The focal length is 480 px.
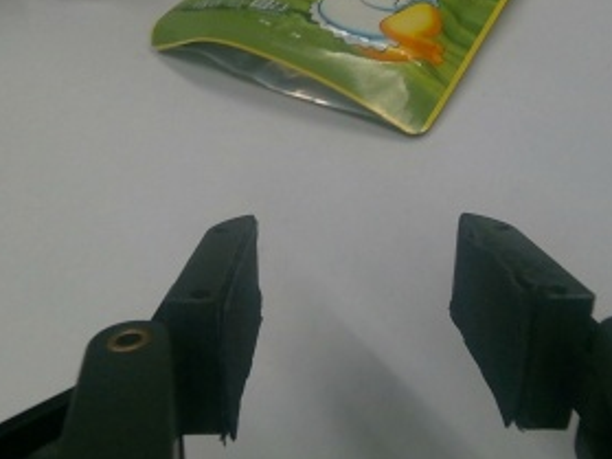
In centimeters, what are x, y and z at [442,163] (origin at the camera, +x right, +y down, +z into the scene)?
(5.0, -2.4, 17.5)

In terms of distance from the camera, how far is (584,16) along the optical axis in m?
0.218

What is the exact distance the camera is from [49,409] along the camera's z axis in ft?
0.215

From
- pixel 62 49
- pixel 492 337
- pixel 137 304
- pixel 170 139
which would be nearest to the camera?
pixel 492 337

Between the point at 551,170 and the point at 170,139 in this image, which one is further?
the point at 170,139

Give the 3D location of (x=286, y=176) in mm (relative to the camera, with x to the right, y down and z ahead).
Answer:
(-7, -20, 179)

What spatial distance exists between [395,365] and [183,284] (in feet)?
0.262

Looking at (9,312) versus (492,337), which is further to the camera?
(9,312)

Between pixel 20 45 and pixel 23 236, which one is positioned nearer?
pixel 23 236

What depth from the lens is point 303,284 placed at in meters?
0.153

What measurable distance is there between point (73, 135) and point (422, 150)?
0.483 feet

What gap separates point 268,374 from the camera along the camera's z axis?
13.8cm

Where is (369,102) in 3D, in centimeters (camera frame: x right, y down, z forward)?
(2.4, -4.9, 18.1)

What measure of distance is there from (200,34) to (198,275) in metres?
0.163

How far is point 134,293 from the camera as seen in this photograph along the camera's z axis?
0.518 feet

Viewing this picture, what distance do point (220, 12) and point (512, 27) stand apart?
13.6 cm

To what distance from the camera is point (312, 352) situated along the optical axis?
0.458ft

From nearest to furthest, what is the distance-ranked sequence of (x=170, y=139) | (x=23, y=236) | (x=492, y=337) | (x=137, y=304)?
(x=492, y=337)
(x=137, y=304)
(x=23, y=236)
(x=170, y=139)

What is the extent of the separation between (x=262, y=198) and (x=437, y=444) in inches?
3.86

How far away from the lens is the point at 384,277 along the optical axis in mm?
151

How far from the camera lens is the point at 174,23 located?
22.4 cm

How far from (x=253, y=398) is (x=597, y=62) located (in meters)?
0.195

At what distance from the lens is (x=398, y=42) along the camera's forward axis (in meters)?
0.189
